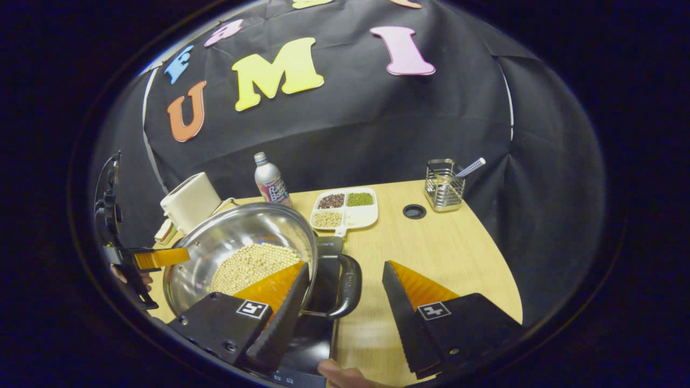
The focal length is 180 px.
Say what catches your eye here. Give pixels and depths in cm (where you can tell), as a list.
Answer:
- wire holder (443, 186)
- pot (215, 248): 24.5 cm
- tabletop (447, 253): 25.4 cm

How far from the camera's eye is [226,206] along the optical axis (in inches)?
22.59

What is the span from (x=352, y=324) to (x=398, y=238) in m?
0.20

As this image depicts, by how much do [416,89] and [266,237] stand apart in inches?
24.91

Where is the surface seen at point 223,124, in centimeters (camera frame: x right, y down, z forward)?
(-50.5, -34.2, 51.2)

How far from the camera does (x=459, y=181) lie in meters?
0.30

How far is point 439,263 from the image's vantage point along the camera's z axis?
242mm

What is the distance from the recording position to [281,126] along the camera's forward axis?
0.54m

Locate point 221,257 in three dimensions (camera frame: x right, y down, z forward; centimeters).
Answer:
(-23.4, 12.7, 24.3)

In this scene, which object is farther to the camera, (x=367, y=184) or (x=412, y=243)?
(x=367, y=184)

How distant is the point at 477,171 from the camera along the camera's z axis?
1.839 feet

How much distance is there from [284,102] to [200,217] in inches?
21.87

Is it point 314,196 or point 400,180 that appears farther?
point 400,180

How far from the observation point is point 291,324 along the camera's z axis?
0.07 metres

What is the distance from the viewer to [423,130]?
1.678 feet

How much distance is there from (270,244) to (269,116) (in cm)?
51.9

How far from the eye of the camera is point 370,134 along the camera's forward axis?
540 mm

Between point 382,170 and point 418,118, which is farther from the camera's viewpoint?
point 382,170
